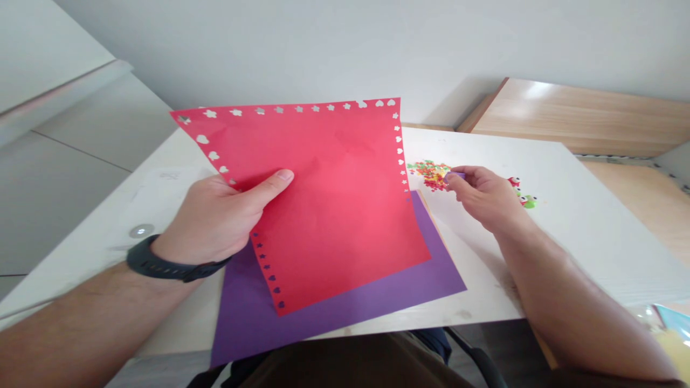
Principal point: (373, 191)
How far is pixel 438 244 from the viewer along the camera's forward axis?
269mm

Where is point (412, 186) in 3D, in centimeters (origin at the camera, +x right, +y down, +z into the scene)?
(7.7, -1.2, 33.2)

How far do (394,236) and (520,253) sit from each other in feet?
0.51

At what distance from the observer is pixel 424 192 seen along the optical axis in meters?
0.33

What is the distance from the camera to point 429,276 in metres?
0.24

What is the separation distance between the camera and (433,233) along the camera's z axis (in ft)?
0.92

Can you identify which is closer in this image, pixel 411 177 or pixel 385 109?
pixel 385 109

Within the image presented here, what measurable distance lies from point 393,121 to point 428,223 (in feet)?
0.70

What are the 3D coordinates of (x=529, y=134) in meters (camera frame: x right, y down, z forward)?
(0.847, -0.407, 0.912)

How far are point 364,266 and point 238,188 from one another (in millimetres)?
194

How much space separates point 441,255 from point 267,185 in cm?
26.9

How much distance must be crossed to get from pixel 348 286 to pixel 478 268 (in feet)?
0.64

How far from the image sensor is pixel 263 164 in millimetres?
181

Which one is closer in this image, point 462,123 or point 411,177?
point 411,177

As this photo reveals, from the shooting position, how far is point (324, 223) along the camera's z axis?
21.1 cm

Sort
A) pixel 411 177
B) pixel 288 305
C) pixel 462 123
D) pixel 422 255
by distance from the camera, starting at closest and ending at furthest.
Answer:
pixel 288 305 → pixel 422 255 → pixel 411 177 → pixel 462 123

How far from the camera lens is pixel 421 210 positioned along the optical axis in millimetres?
301

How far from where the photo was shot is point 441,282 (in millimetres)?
236

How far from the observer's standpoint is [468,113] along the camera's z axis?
2.838 feet

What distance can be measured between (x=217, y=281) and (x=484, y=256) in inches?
14.52

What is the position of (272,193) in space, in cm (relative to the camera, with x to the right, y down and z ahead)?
(-10.7, 0.3, 17.6)

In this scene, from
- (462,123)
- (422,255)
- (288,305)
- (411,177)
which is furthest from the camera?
(462,123)
